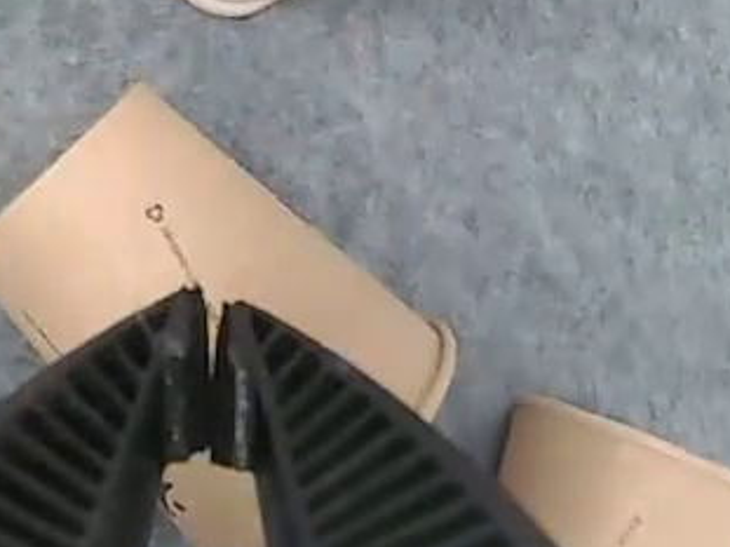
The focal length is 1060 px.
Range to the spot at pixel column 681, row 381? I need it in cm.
roughly 36.4 centimeters
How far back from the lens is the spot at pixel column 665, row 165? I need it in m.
roughly 0.365 meters
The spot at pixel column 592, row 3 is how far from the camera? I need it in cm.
roughly 35.1 centimeters
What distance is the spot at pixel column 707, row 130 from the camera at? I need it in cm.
roughly 37.8 centimeters
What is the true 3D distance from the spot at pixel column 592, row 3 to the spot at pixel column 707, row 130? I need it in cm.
roughly 6.4 centimeters
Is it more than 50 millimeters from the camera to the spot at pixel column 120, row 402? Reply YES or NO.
YES
